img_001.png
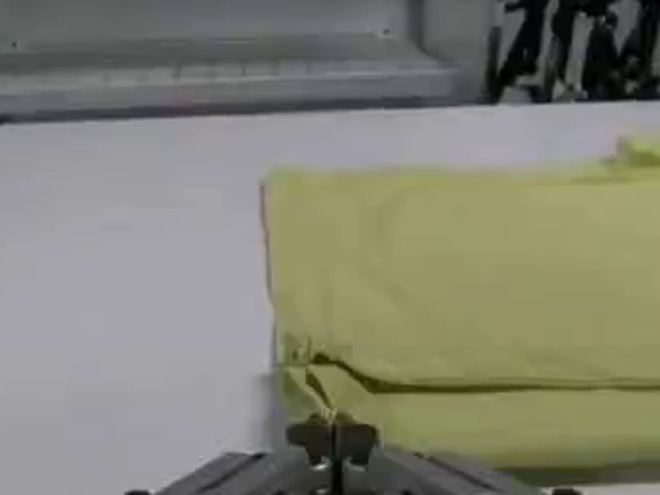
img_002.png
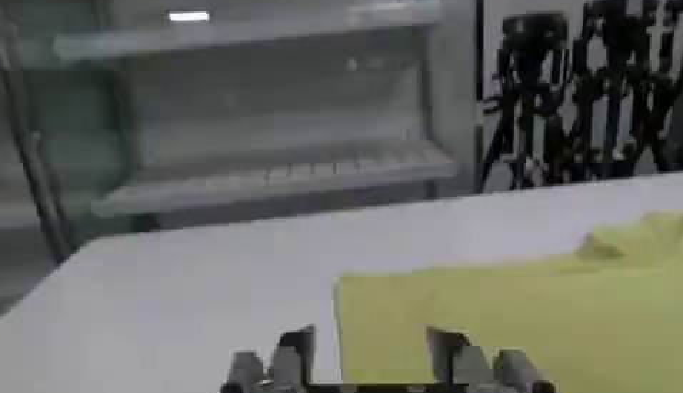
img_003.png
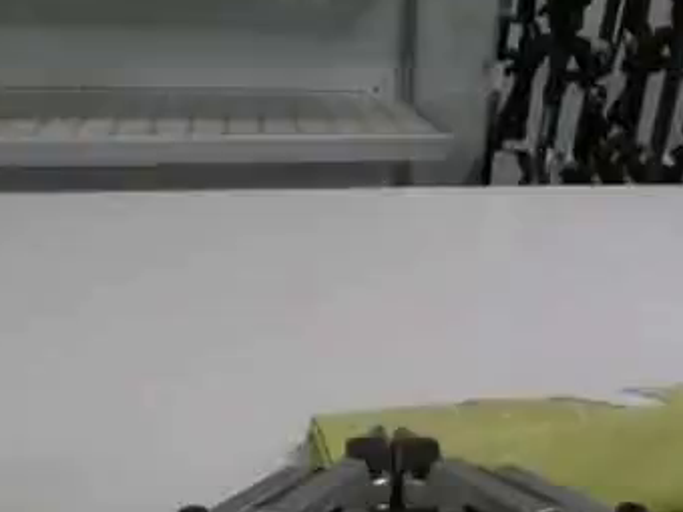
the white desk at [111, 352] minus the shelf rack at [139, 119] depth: -775 millimetres.
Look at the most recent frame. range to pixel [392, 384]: 328 millimetres.
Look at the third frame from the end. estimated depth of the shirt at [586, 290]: 333 millimetres.
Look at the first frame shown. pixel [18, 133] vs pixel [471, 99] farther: Pixel [471, 99].
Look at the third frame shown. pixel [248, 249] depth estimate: 473 millimetres.
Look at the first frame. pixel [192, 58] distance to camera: 1237 millimetres.
